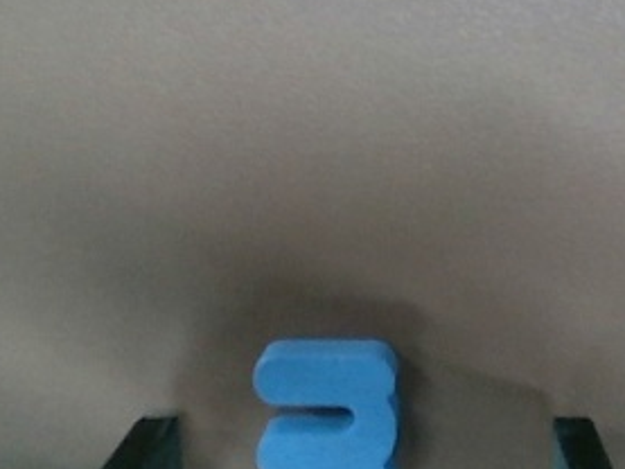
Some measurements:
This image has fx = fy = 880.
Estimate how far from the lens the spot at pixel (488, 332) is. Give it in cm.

15.1 cm

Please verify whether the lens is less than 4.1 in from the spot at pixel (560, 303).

No

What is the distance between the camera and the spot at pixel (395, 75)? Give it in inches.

5.6 in

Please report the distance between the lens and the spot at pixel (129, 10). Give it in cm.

14.5 cm

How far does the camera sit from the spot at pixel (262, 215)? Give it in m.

0.150 m

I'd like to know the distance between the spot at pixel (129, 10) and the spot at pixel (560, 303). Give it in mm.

87 mm

